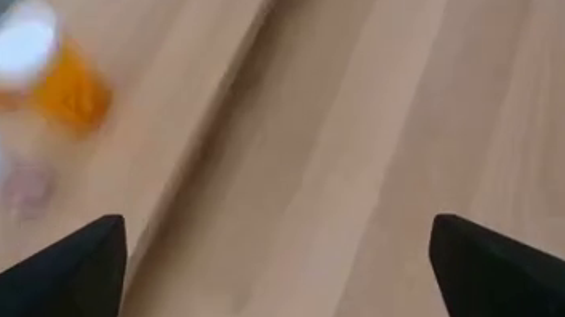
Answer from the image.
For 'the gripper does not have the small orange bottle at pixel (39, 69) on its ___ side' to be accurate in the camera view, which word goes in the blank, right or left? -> right
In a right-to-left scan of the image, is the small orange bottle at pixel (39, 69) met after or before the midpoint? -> after
